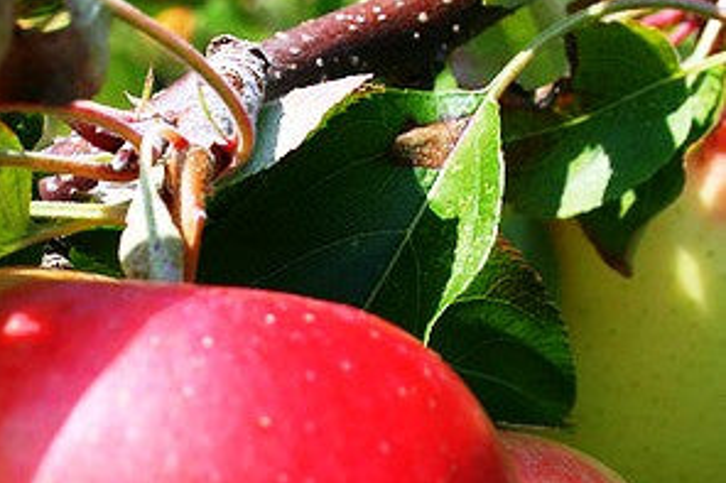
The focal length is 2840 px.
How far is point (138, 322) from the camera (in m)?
0.278
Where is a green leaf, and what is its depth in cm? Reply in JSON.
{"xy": [369, 207], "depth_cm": 34.0}
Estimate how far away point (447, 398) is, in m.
0.284
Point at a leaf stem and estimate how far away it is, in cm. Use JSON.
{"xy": [185, 57], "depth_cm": 29.7}
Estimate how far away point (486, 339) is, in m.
0.349
